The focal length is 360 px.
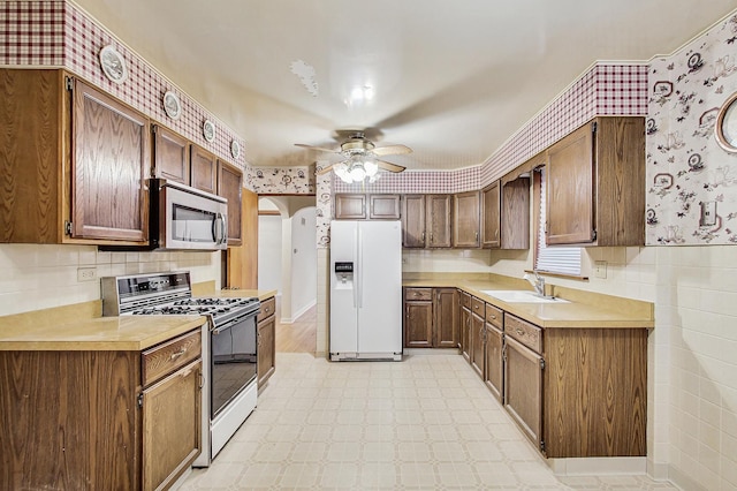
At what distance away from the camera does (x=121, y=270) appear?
2.35 metres

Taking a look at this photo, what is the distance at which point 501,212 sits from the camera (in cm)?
382

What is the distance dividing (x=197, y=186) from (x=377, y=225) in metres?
2.03

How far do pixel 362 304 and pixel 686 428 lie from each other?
2854 mm

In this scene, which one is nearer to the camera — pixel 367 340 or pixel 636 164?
pixel 636 164

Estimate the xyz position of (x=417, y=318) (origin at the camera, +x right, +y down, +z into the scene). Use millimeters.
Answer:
(590, 881, 4387)

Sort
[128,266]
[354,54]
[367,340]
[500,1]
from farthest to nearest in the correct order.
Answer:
[367,340]
[128,266]
[354,54]
[500,1]

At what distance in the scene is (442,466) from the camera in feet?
7.23

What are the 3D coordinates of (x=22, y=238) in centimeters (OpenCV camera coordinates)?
(-151, -3, 158)

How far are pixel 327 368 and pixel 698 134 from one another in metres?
3.56

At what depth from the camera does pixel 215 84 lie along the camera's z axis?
2.39 meters

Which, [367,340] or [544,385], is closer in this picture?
[544,385]

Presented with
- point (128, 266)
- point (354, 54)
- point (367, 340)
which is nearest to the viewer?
point (354, 54)

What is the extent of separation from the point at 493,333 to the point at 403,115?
76.2 inches

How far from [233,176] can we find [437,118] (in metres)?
1.88

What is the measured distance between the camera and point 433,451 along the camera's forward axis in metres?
2.36

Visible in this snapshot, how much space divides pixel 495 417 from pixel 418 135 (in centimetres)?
244

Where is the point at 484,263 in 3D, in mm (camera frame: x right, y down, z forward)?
(1553, 239, 4883)

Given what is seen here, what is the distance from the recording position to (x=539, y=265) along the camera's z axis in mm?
3533

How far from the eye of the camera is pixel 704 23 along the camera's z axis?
5.66 ft

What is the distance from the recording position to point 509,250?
4328 millimetres

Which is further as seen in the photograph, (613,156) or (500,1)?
(613,156)

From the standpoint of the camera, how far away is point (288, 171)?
4.64 meters
